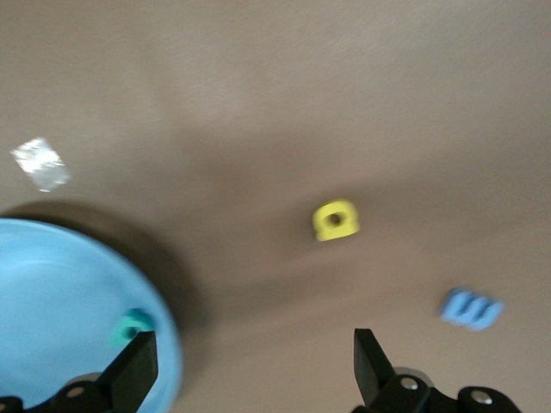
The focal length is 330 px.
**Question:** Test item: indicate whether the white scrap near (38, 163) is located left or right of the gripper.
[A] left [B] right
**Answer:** [A]

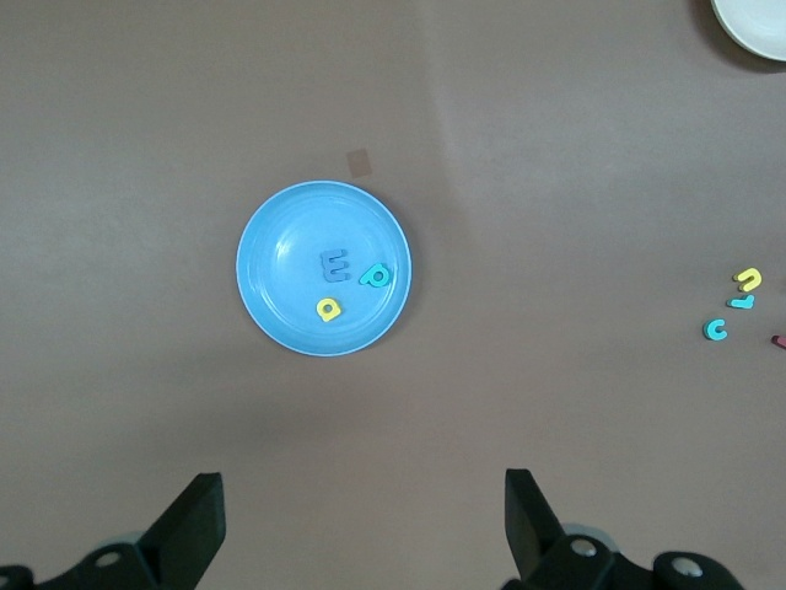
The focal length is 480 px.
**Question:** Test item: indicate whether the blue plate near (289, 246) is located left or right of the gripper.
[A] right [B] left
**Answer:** [B]

